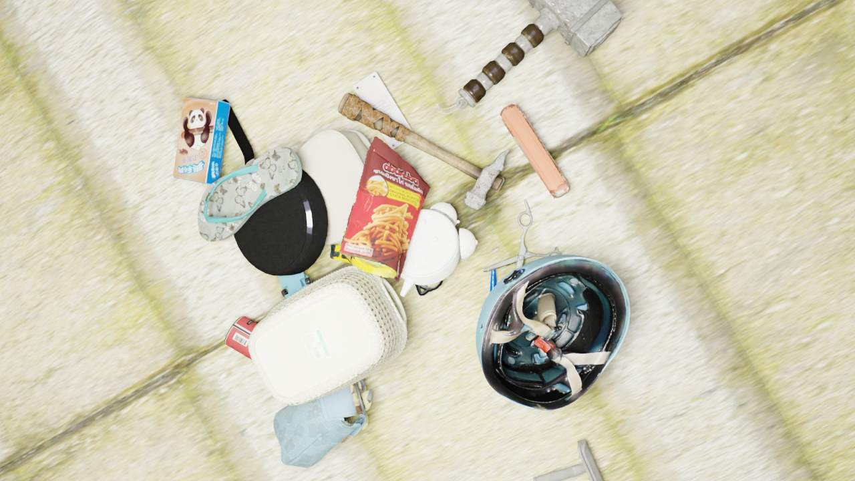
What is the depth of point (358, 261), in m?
1.114
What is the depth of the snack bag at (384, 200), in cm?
100.3
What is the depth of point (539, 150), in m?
1.034
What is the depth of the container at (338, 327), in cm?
99.4
